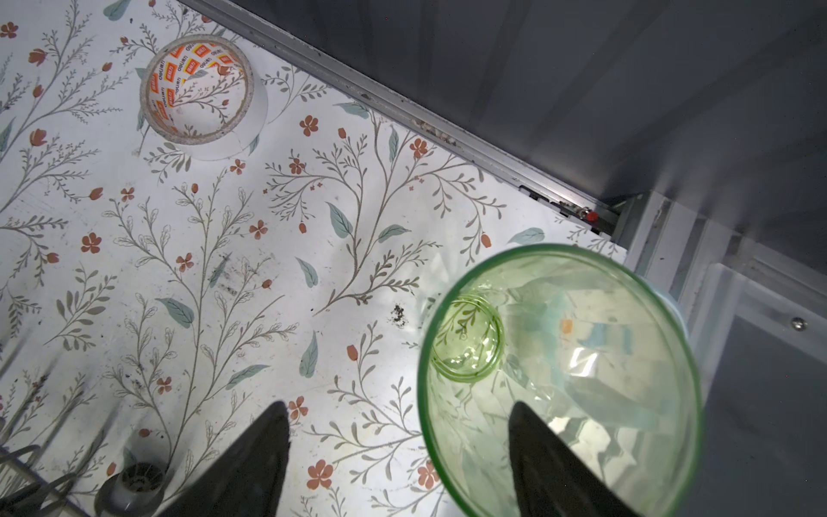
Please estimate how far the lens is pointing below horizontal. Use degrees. 82 deg
